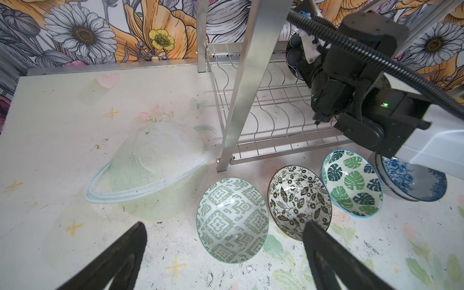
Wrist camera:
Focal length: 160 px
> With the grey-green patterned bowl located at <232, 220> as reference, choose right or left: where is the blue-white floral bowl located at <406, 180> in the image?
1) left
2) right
2
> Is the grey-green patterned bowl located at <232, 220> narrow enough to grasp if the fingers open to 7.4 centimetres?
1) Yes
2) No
2
